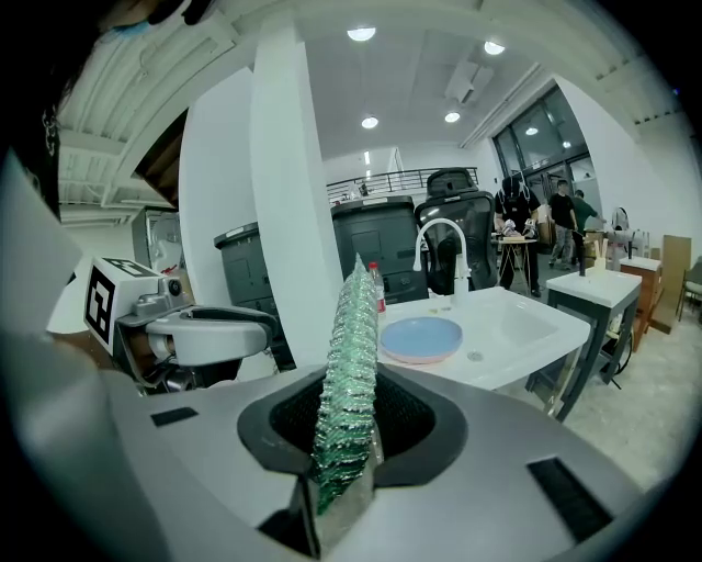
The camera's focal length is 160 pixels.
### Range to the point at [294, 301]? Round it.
55 cm.

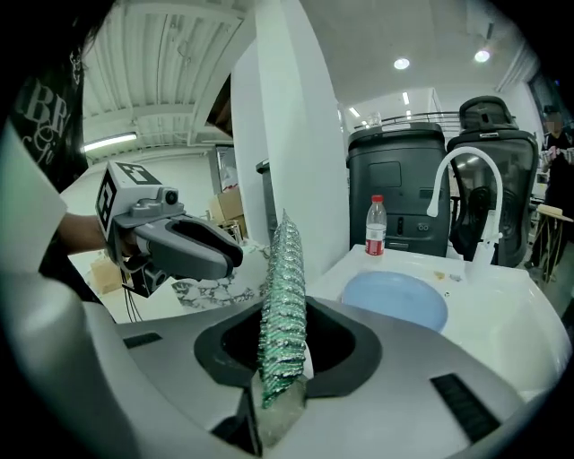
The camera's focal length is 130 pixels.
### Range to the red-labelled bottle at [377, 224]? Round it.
38 cm.

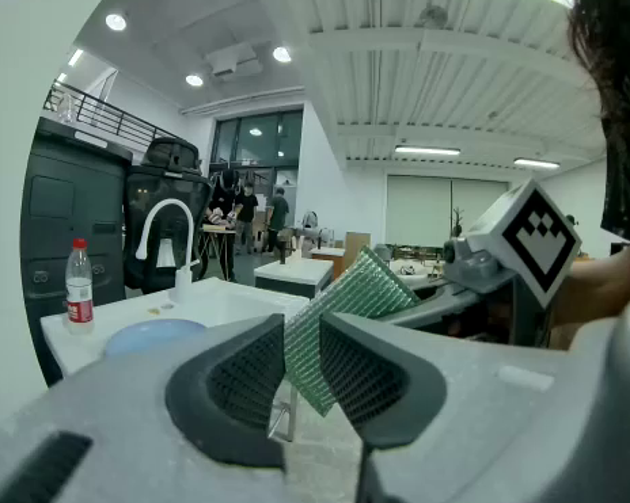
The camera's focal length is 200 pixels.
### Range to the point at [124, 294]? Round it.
72 cm.

